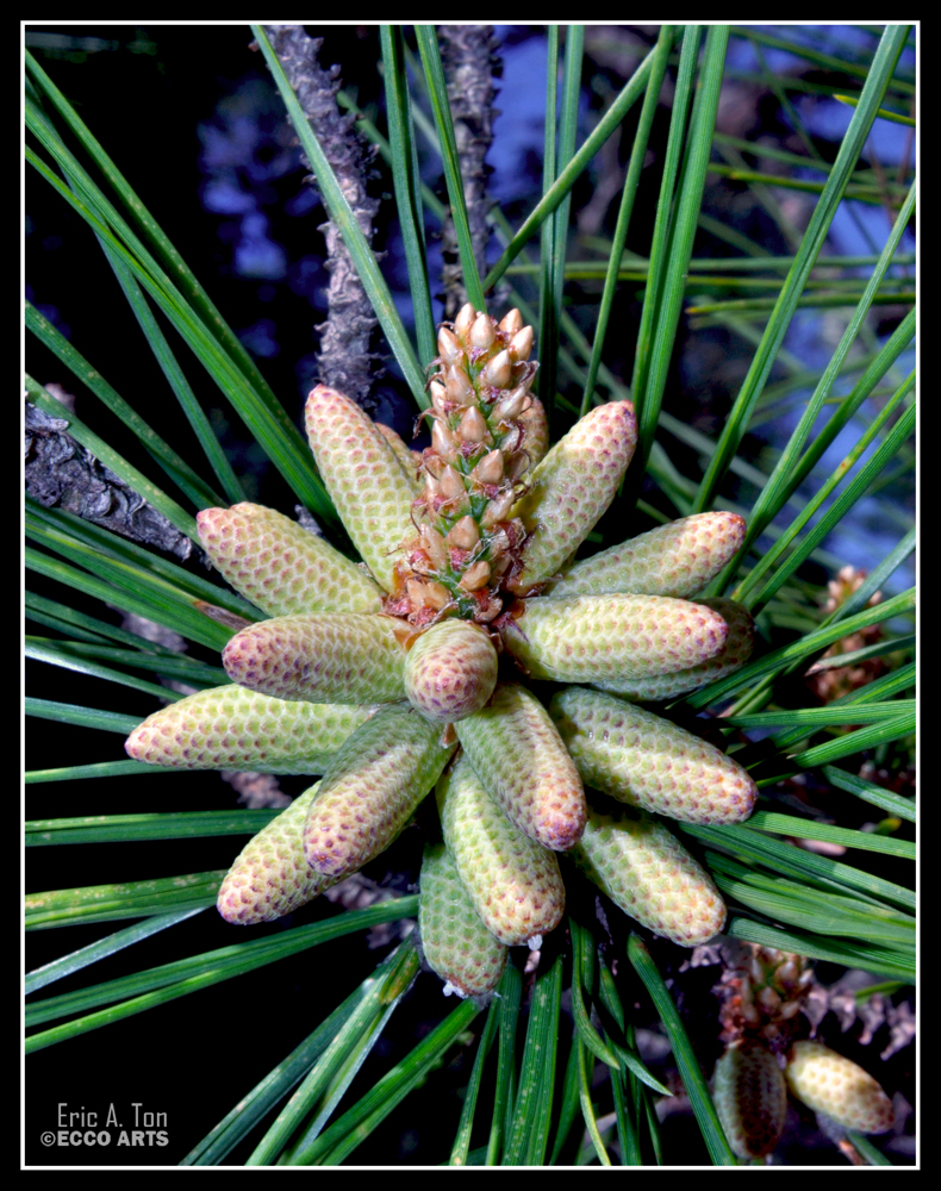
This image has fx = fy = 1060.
How far back is the bark-covered twig seen at column 350, row 174 relative to the pale green pollen cone seen at column 245, row 733, as seen by the camera? Roughly 33mm.
Need depth of pixel column 528, row 739 from the camera. Roughly 104mm.
Estimate the distance that separates the pale green pollen cone seen at column 245, row 733 and pixel column 456, row 351. Roughly 44mm.
How far into the scene is pixel column 456, row 351, counting from the camera? Roughly 107mm.
For this image, is pixel column 671, row 557 less than 200mm away from the camera? Return a boolean. True
Estimate the distance from the camera to pixel column 397, row 552. Roughly 116mm.
